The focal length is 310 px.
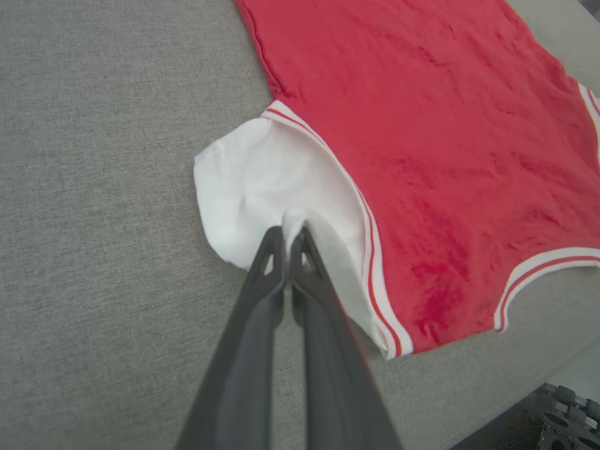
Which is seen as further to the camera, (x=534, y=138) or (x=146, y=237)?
(x=534, y=138)

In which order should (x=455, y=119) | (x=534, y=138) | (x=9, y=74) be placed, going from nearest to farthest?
1. (x=9, y=74)
2. (x=455, y=119)
3. (x=534, y=138)

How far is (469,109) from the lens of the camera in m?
0.253

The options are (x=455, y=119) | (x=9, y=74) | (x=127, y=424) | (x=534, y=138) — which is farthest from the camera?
(x=534, y=138)

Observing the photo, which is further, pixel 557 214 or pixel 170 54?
pixel 557 214

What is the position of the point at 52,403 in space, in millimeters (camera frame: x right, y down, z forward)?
(-104, 76, 119)

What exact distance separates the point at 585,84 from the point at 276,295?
465mm

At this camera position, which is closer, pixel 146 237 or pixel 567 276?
pixel 146 237

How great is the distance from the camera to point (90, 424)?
122mm

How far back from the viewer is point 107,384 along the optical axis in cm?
12.7

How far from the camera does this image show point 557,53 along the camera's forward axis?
357 millimetres

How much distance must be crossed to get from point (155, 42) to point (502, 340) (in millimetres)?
298

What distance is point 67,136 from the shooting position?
0.149m

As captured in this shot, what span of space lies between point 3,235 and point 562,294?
1.160 feet

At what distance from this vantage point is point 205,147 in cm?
17.1

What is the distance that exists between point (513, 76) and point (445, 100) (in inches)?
4.03

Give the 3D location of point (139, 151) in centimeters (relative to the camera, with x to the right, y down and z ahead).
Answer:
(-8.7, -4.0, 15.8)

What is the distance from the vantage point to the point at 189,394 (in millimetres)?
138

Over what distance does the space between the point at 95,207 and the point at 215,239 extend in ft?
0.203

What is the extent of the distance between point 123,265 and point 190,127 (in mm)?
85

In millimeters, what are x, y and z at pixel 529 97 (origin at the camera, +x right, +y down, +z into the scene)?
(211, -118, 286)

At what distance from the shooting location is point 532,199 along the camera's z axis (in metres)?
0.239

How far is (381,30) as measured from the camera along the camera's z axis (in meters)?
0.246
